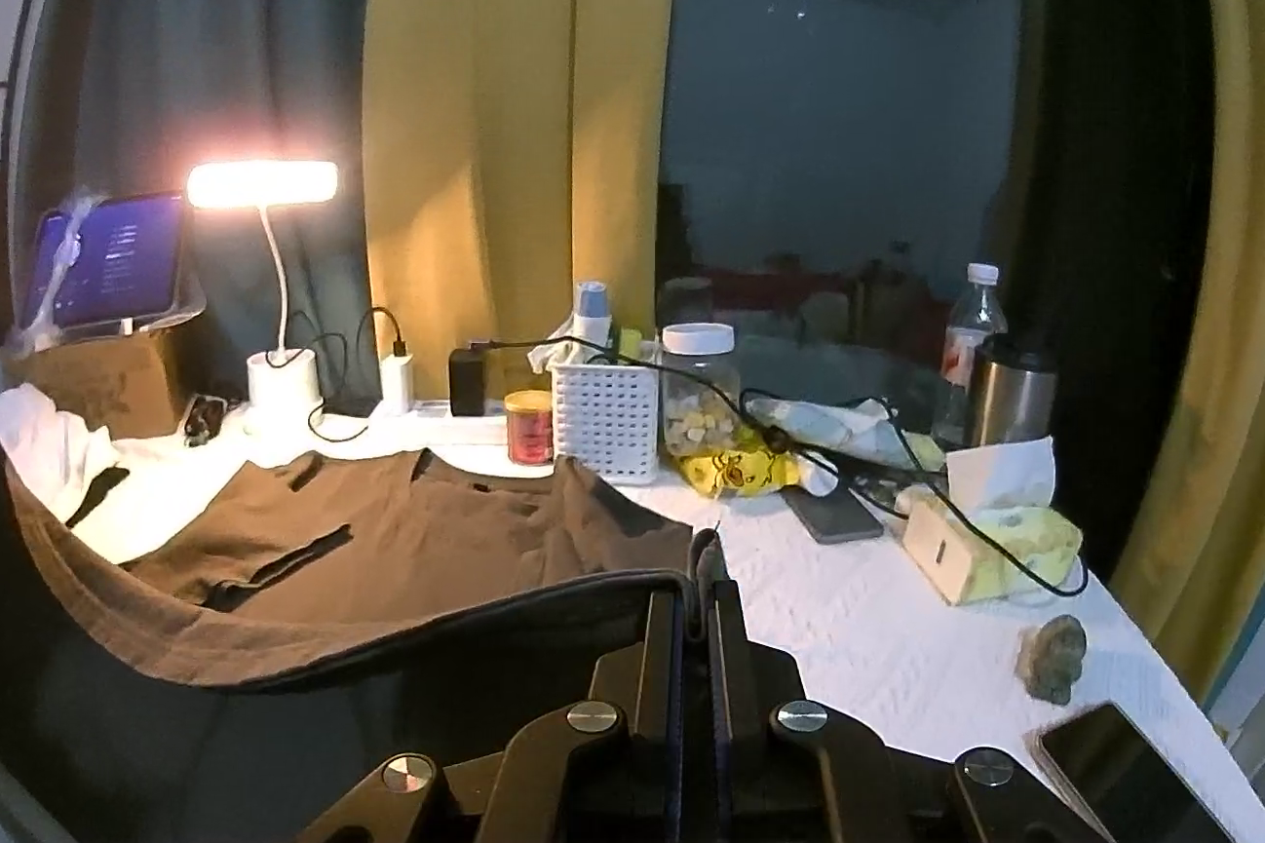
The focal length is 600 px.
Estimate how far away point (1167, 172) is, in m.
0.548
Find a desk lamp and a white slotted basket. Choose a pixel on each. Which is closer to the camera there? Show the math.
Desk lamp: pixel (284, 381), depth ≈ 58.2 cm
White slotted basket: pixel (602, 407), depth ≈ 52.2 cm
Depths: 52.2 < 58.2
Closer: white slotted basket
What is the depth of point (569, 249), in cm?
60.8
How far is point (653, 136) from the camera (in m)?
0.484
